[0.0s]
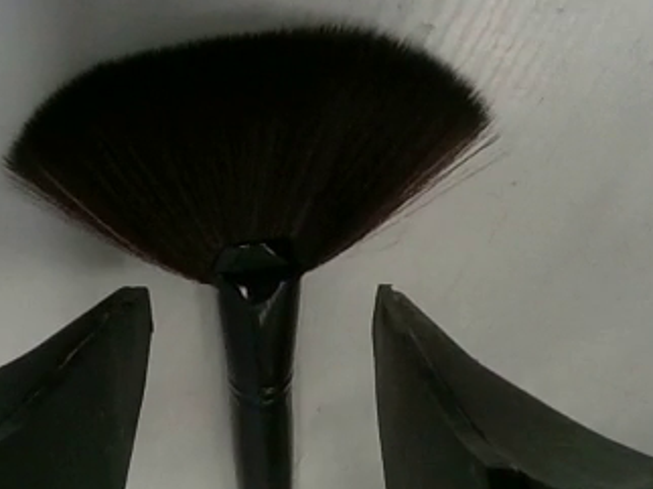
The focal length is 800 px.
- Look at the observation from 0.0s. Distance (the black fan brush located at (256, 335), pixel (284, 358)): 0.011 metres
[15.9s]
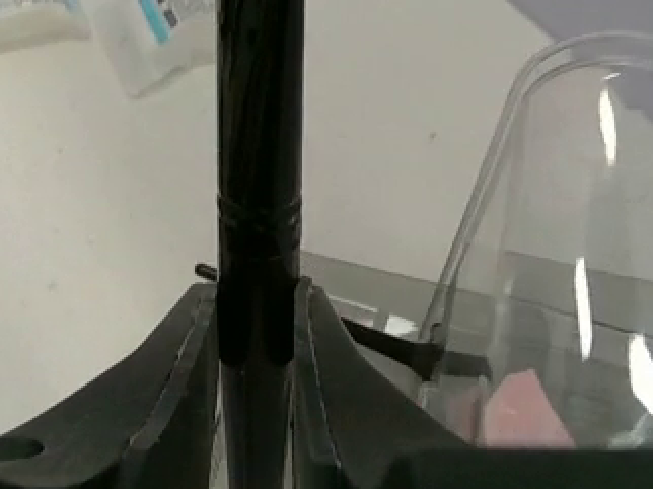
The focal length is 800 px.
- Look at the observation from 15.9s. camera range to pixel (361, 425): 0.084 metres
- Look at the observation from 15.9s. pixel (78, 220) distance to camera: 0.614 metres
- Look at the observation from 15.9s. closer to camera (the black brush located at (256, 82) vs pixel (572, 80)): The black brush located at (256, 82)
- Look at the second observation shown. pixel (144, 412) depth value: 0.086 metres
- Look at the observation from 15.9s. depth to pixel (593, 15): 0.689 metres
